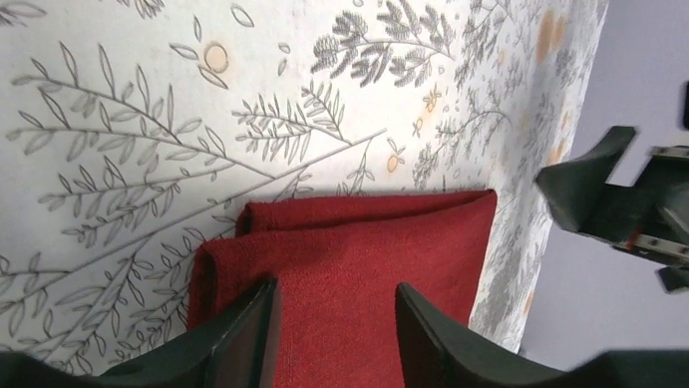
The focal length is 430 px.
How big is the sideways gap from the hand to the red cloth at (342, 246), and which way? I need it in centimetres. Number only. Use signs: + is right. 0.3
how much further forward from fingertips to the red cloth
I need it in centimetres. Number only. 2.5
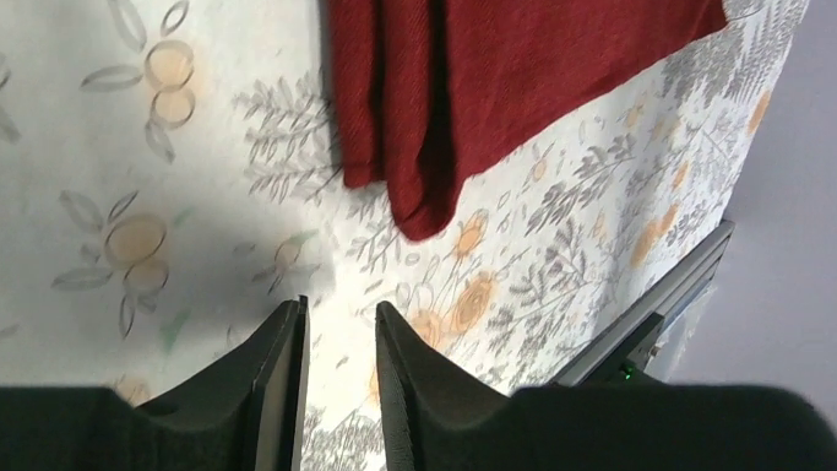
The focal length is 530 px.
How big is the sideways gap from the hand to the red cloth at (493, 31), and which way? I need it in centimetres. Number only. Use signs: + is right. 4.6
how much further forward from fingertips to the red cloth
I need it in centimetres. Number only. 6.5
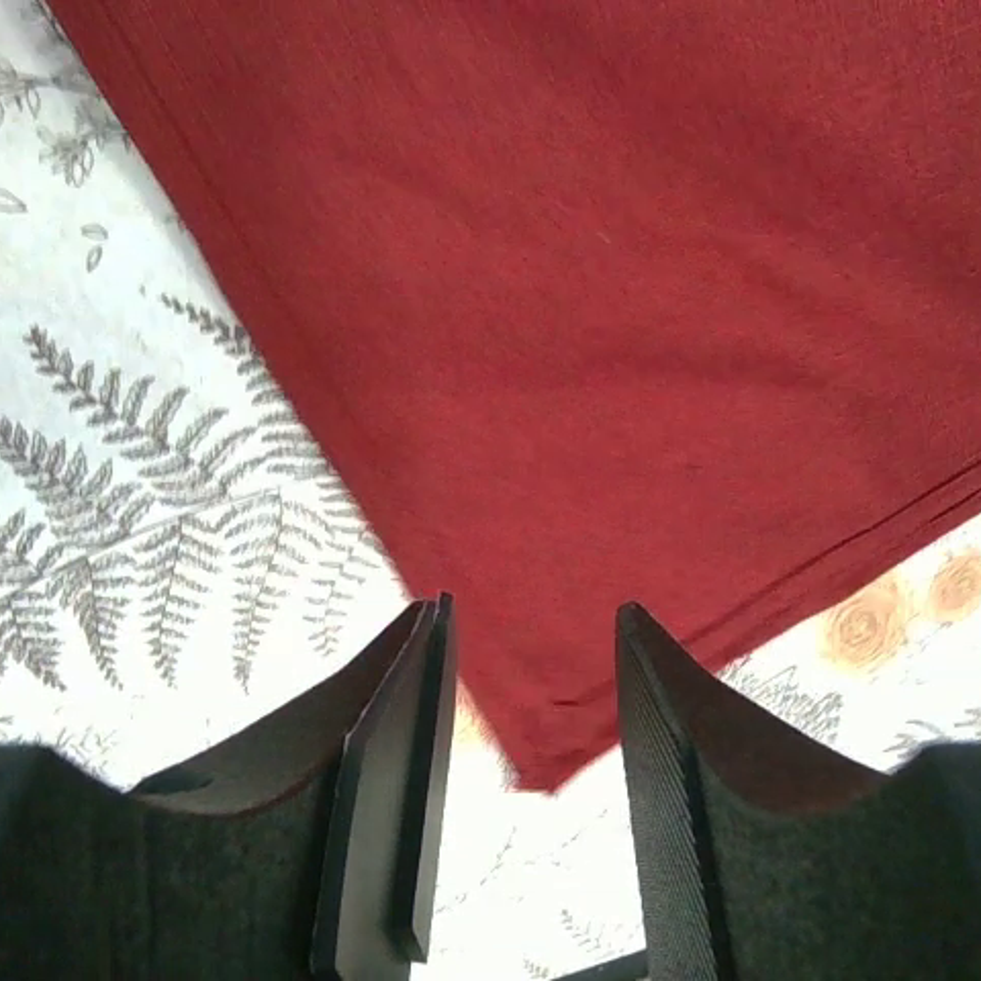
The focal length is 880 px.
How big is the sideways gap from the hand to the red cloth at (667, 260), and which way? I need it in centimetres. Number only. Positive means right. 3.5
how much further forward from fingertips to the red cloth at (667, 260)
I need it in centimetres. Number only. 11.5
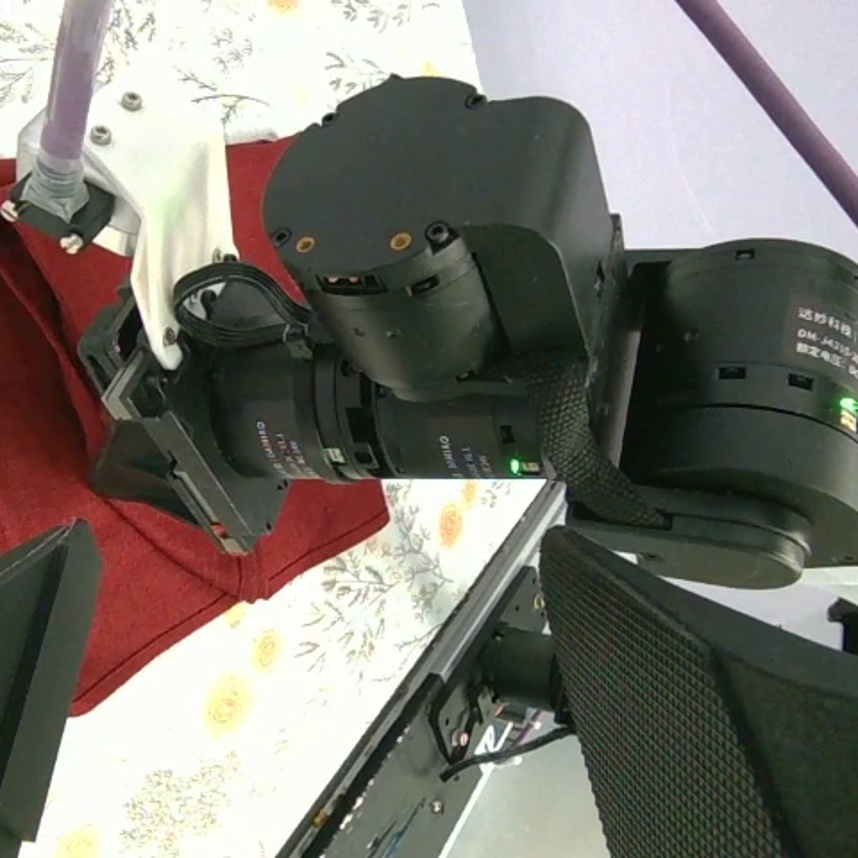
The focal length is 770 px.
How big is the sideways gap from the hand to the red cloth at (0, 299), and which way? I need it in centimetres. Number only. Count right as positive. -13.6
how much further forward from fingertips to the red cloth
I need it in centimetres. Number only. 17.4
